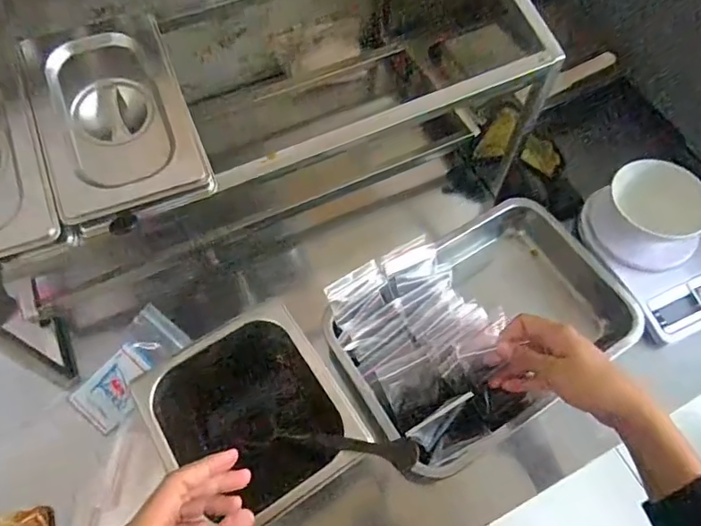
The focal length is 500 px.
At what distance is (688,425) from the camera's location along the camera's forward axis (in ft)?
4.816

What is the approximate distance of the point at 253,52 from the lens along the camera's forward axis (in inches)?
27.84

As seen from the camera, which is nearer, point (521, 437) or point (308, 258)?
point (521, 437)

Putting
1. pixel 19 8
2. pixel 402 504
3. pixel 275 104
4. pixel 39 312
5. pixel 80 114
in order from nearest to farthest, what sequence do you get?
pixel 80 114, pixel 19 8, pixel 39 312, pixel 402 504, pixel 275 104

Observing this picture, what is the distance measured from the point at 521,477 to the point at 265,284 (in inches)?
17.58

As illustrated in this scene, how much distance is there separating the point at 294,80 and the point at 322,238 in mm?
245

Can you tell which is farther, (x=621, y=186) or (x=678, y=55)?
(x=678, y=55)

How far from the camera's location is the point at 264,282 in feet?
2.574

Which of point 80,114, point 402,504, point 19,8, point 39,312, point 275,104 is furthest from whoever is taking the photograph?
point 275,104

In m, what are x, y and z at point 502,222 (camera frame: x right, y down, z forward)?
(0.190, -0.051, 0.629)

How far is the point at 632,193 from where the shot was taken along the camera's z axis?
1.890 ft

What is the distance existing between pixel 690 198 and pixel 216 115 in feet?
1.998

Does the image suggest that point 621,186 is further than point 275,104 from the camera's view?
No

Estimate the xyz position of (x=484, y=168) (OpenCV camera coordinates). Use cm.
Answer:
(17.4, -12.3, 65.8)

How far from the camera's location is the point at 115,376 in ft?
1.795

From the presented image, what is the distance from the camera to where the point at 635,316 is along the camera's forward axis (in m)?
0.556

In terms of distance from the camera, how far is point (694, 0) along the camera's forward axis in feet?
2.057

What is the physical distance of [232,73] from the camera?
0.706 meters

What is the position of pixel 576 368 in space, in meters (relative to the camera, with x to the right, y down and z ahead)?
(0.190, 0.089, 0.425)

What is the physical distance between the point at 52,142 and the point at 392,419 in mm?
382

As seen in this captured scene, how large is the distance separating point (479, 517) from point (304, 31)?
27.46 inches

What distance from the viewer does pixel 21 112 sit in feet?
1.304

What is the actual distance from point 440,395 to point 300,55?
52.4cm
